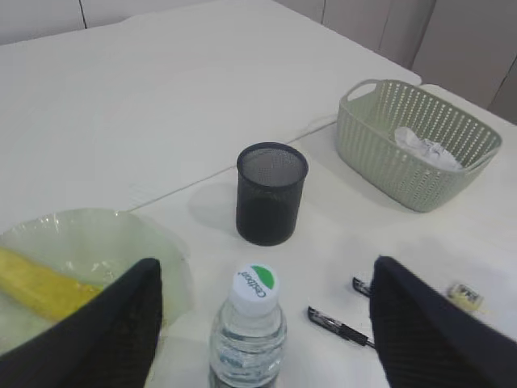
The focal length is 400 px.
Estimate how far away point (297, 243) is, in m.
0.50
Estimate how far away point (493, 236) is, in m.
0.54
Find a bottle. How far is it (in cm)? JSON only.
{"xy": [248, 327], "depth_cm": 26.4}
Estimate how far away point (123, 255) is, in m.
0.45
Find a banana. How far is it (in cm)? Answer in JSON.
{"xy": [54, 295], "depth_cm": 38.9}
